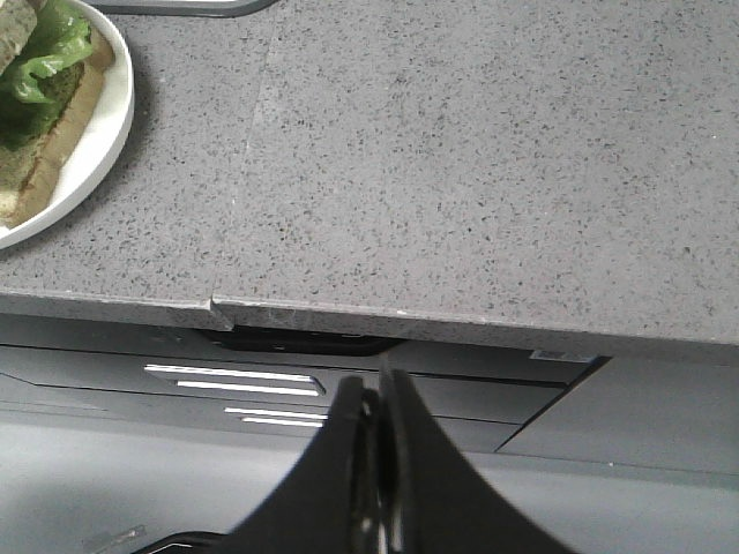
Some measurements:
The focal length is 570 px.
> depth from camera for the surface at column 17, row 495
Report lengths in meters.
1.033 meters
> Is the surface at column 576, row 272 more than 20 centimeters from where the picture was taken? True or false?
True
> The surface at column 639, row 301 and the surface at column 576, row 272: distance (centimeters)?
3.0 centimeters
